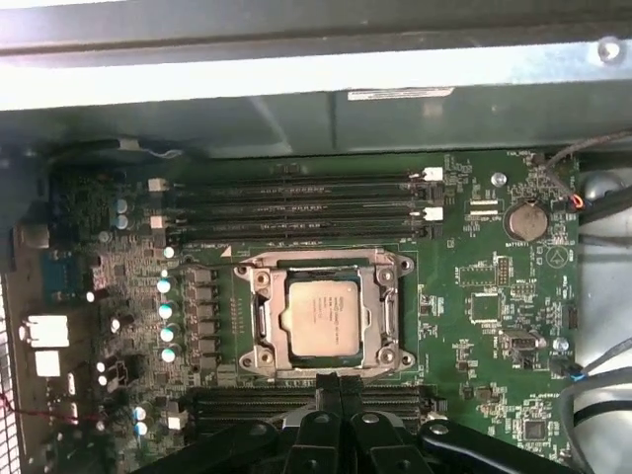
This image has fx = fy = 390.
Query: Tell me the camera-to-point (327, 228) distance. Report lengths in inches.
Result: 8.9 in
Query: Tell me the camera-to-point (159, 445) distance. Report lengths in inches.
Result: 9.6 in
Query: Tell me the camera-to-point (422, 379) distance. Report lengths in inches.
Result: 9.1 in
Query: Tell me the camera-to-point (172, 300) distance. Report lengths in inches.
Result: 9.3 in
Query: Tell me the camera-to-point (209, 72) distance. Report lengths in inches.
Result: 2.9 in
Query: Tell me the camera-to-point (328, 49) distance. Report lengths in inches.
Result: 2.9 in
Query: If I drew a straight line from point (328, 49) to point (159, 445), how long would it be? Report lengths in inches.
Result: 10.2 in
